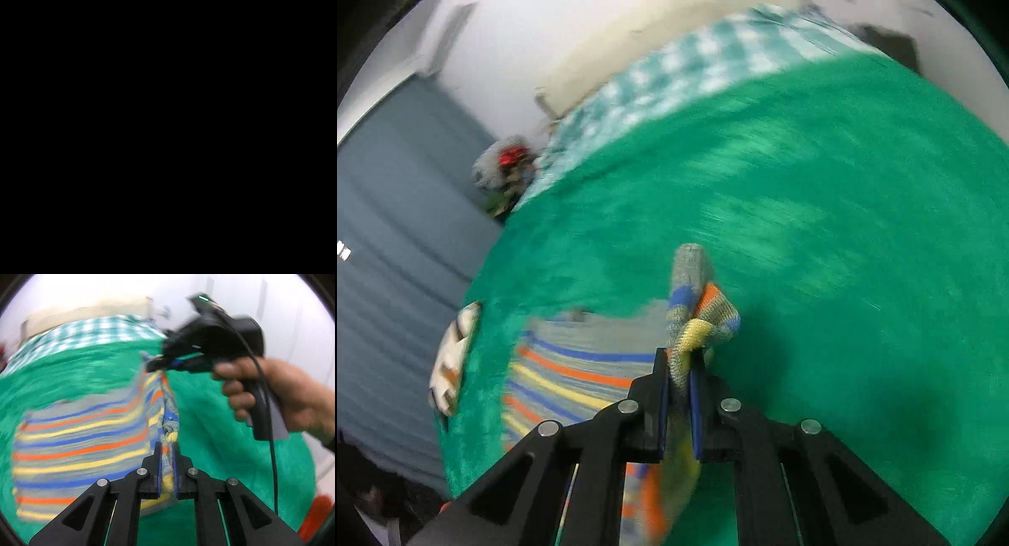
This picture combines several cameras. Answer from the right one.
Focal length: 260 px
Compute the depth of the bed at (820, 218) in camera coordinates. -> 210 millimeters
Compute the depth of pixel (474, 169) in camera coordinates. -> 1540 millimeters
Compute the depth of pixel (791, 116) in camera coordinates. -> 315 millimeters
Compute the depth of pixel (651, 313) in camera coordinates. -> 269 millimeters
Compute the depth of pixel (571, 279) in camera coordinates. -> 412 millimeters
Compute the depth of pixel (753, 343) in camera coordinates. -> 195 millimeters
